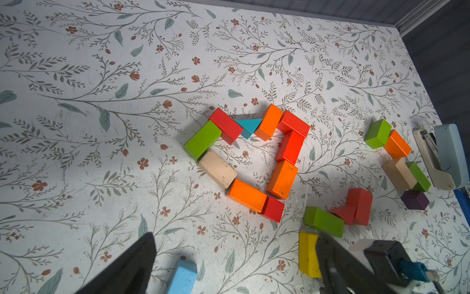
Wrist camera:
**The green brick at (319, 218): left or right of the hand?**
right

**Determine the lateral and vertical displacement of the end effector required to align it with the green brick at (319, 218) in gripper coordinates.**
right: 14.5 centimeters, then down: 14.4 centimeters

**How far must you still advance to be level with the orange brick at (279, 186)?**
16.0 centimeters

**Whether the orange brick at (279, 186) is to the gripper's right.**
yes

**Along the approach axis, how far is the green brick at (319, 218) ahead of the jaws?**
13.9 centimeters

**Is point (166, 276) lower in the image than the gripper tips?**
yes

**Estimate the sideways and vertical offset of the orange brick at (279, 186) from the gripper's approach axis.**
right: 7.7 centimeters, then down: 9.6 centimeters

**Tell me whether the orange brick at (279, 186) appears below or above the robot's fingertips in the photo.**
above

